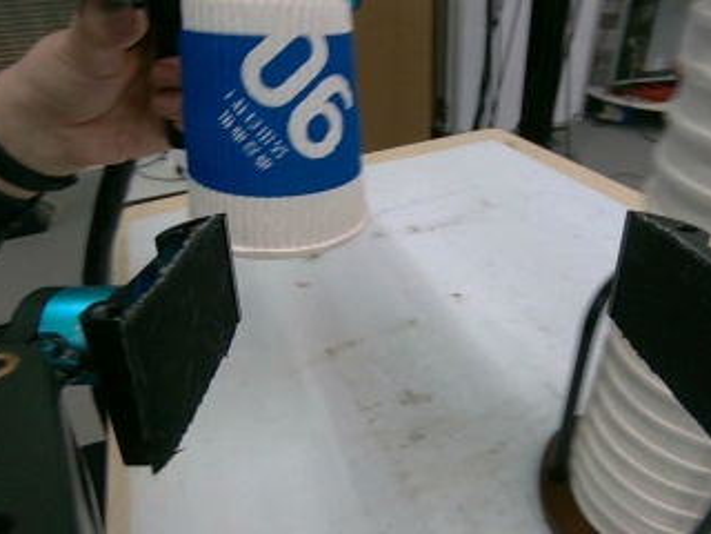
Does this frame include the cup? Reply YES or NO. YES
